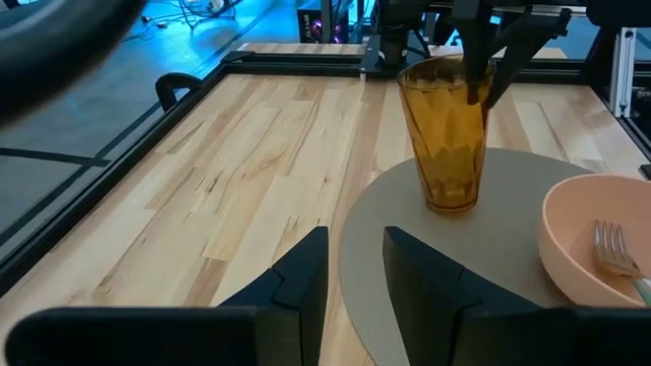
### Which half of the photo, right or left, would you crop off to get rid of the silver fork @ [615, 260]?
right

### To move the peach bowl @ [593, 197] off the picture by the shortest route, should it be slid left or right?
right

